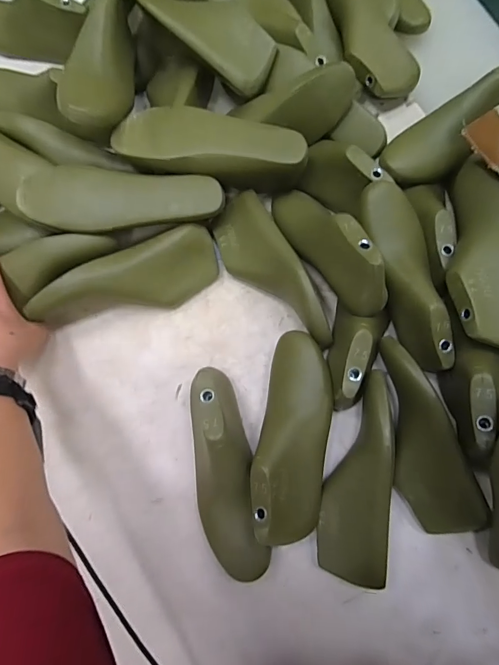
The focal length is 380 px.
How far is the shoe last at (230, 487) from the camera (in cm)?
44.8
